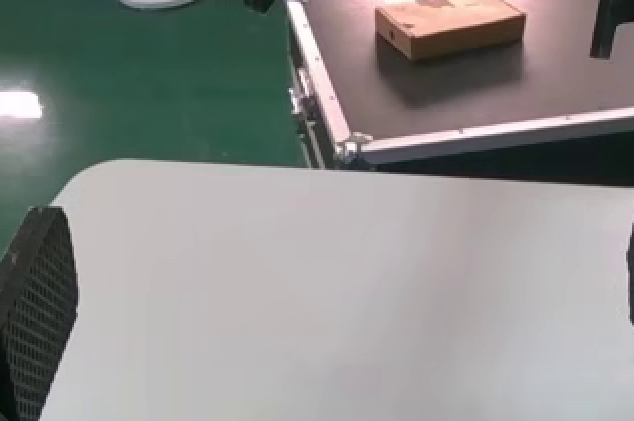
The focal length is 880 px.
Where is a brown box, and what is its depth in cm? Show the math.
Pixel: (432, 27)
Opposite edges: (383, 36), (523, 12)
Span in the image = √((523 - 383)² + (36 - 12)²) = 142 px
Physical span ≈ 26.7 cm
Distance from the camera = focal length × physical span / span in the image = 880 × 26.7 / 142 = 165.5 cm
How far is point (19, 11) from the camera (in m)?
3.185
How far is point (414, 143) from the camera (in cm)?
128.9
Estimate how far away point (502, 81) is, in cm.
145.7
